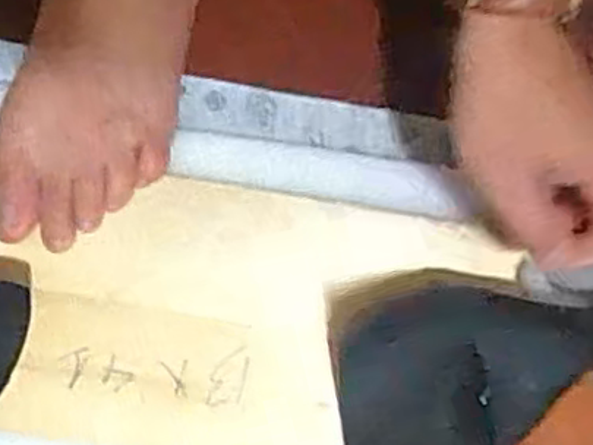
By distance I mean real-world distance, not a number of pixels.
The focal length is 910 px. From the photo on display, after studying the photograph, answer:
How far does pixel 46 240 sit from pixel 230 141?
126 millimetres

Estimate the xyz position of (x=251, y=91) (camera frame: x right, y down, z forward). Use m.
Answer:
(-0.029, -0.080, 0.561)

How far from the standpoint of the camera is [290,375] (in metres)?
0.506

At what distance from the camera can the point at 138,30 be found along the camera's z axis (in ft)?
1.631

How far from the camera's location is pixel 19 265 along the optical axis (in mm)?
507

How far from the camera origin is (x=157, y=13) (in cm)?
50.3

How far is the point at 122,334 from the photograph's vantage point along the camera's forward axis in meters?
0.502

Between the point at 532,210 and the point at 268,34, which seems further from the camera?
the point at 268,34

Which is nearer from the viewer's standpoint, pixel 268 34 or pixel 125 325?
pixel 125 325

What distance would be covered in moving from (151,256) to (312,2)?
0.844 feet

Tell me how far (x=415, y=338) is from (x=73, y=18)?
258 mm

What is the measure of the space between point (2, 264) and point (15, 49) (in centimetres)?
13.3

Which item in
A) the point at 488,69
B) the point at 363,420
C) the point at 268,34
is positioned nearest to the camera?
the point at 488,69

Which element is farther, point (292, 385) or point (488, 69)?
point (292, 385)

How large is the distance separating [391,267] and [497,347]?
73mm

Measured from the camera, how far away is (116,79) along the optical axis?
0.499 m

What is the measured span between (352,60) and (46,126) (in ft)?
0.835

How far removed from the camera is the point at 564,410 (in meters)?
0.539

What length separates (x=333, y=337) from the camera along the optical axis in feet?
1.688

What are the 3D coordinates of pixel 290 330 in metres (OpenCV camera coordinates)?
(-0.004, 0.061, 0.515)

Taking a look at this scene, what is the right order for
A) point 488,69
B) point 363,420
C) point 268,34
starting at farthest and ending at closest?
1. point 268,34
2. point 363,420
3. point 488,69

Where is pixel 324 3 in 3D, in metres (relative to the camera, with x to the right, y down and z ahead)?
(0.019, -0.159, 0.674)

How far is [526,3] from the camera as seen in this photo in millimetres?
432
